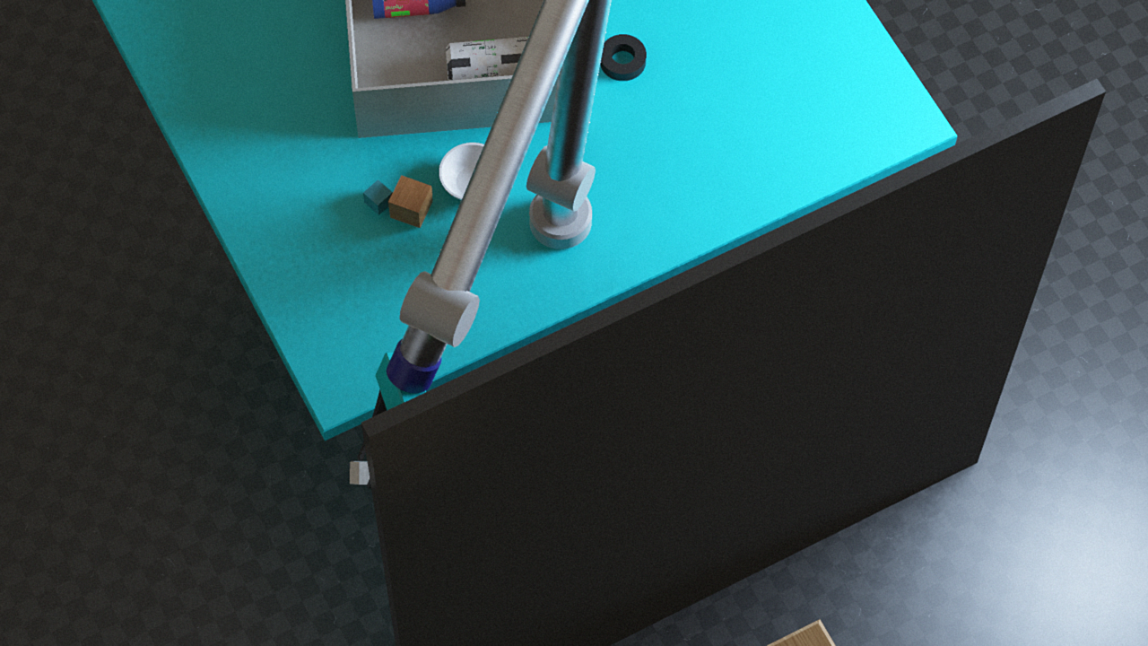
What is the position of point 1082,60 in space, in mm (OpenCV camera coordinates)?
(837, -432, 4518)

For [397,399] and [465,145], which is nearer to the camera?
[397,399]

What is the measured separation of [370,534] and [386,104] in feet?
2.675

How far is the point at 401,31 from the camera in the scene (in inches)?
147.13

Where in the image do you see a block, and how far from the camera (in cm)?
[378, 196], 359.6 cm

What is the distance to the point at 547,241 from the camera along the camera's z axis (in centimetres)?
357.9

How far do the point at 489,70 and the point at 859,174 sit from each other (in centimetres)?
51.1

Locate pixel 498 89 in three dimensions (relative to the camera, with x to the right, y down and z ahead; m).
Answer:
(-0.099, -0.305, 3.590)

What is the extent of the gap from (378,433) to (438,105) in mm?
719

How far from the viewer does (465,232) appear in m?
3.043

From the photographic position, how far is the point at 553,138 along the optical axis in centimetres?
342.4

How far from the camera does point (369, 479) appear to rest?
3.219 metres

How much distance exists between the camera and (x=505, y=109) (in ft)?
10.069

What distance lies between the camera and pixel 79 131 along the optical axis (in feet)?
14.591

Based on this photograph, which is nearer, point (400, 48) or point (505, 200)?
point (505, 200)

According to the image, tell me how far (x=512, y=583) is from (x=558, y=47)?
85.9 cm

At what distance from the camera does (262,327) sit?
168.99 inches

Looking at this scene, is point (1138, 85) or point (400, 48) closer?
point (400, 48)
